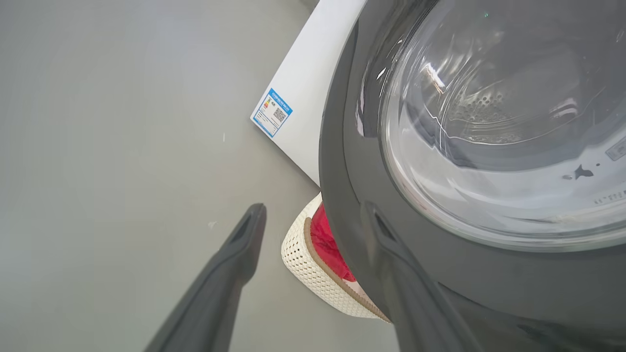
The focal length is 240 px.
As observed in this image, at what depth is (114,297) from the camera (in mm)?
346

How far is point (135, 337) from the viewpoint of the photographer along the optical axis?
1.134ft

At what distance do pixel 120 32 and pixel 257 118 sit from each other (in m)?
0.33

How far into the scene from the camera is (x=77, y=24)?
1.382ft

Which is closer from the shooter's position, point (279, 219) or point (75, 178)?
point (75, 178)

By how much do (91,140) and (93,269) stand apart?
0.21 m

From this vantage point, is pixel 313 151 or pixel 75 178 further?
pixel 313 151

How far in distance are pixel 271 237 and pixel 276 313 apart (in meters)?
0.16

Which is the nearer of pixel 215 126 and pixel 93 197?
pixel 93 197

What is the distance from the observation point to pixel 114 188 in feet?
1.28

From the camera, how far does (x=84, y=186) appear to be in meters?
0.37

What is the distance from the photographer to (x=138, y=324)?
35.3 centimetres

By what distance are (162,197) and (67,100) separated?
0.23 metres

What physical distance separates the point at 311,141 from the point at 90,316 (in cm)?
51.0

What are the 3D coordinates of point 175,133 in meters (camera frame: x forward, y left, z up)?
(0.484, 0.285, 0.112)

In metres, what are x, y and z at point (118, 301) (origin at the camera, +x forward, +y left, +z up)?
(0.347, 0.298, -0.176)

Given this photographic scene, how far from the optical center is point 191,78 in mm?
544

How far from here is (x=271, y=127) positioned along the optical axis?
1.999ft

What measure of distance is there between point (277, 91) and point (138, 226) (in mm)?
384

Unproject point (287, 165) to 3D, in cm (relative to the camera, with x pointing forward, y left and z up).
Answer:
(64.6, 7.0, 5.8)

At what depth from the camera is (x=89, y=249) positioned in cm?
34.6
